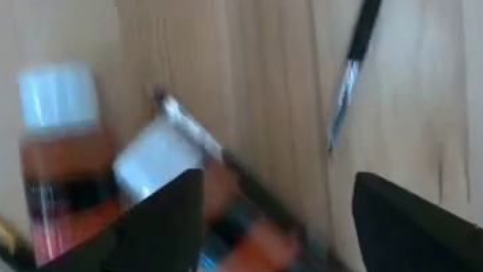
Without touching the camera, which way should the brown bottle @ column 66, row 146 be moved sideways so that it's centred horizontally in the frame?
right
vertically in the picture, does the brown bottle go down or up to reach the white cap @ column 56, row 85?
up
Does the white cap @ column 56, row 85 have to move left or right to be centred horizontally in the picture?
right
